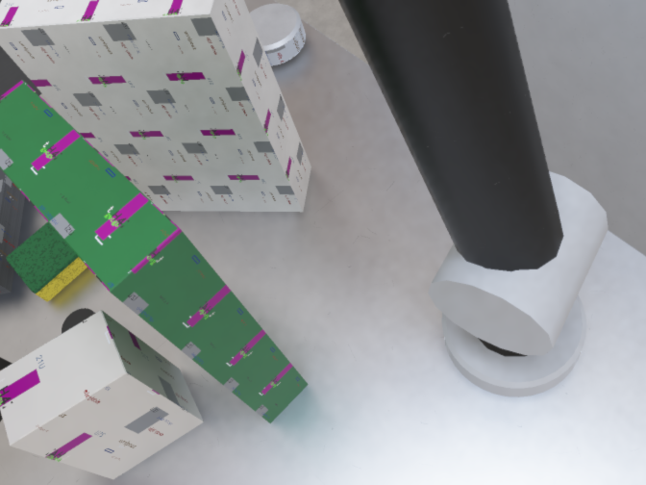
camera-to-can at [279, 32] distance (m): 0.811
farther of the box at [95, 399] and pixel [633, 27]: pixel [633, 27]
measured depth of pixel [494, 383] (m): 0.540
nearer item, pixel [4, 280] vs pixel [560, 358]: pixel [560, 358]
